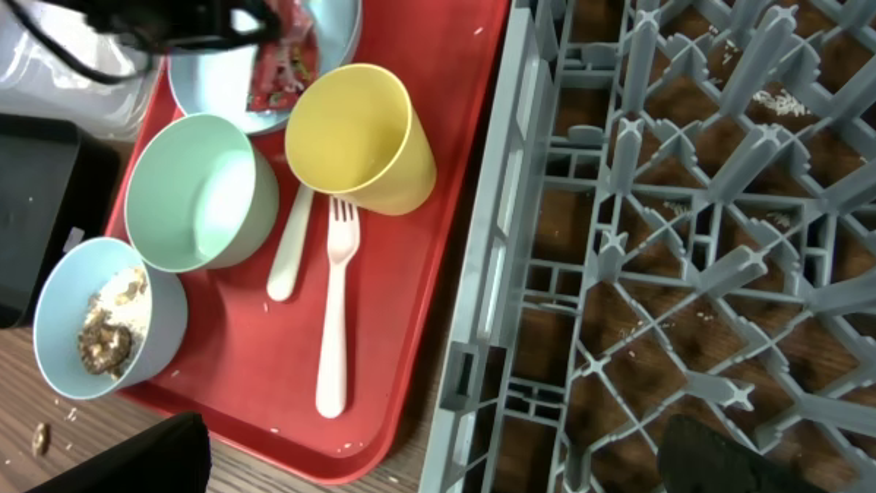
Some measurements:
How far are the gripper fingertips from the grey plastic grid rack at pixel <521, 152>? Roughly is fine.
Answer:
18 cm
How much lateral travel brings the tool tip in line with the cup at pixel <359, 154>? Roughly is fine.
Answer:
5 cm to the left
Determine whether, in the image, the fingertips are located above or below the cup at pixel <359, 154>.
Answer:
below
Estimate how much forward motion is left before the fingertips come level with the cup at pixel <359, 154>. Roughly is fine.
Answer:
24 cm
